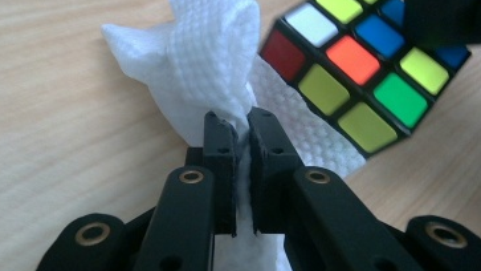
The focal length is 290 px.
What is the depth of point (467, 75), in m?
0.188
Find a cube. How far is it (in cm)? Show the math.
Pixel: (369, 80)
Edges: (292, 9), (428, 111)
Span in the image = √((428 − 292)² + (111 − 9)²) = 170 px
True span ≈ 5.4 cm
Distance = focal length × true span / span in the image = 290 × 5.4 / 170 = 9.2 cm
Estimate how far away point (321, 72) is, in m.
0.096
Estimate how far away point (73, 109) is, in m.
0.129
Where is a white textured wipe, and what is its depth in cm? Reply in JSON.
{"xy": [190, 56], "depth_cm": 7.2}
